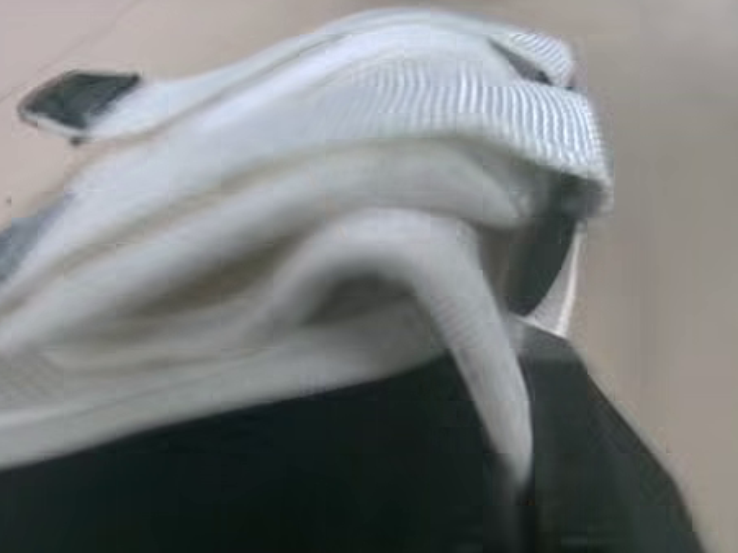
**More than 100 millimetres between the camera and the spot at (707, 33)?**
Yes.

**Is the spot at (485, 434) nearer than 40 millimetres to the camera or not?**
No.

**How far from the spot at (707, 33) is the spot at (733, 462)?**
I get 229 millimetres.

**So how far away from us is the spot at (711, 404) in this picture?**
I'd estimate 135 millimetres.

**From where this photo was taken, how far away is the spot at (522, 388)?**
The depth is 66 millimetres.

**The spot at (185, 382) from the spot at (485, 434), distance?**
Straight line: 47 millimetres.

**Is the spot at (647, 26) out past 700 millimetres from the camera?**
No.

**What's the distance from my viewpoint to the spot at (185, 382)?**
Its depth is about 91 millimetres.

